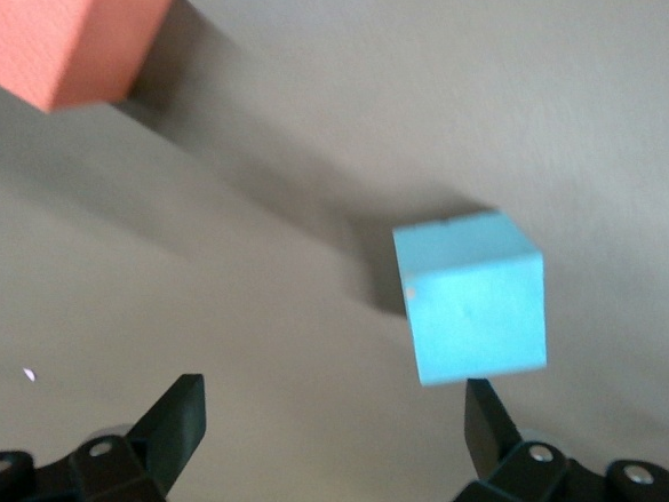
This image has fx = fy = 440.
Which way, and how far, should the hand shift sideways to be centered on the orange block at (69, 22), in centimetres? Digits only. Positive means right.
=> -9.1
distance from fingertips to the blue block at (475, 297), in centimetres? Digits only.
=> 7.1
In the tool frame, what's the up-or-down component of the offset to the orange block at (69, 22) from the tool axis, in centimetres? Digits only. Use signs: + is up.
=> +13.5
